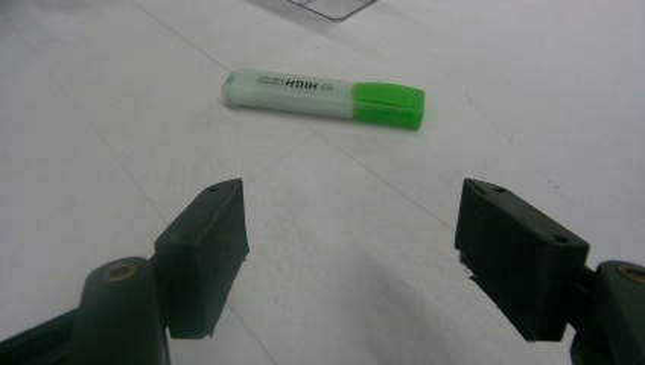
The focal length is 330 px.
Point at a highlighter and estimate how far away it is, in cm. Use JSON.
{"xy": [379, 102], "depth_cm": 18.6}
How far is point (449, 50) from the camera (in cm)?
23.4
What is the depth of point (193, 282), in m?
0.067
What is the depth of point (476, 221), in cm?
9.0
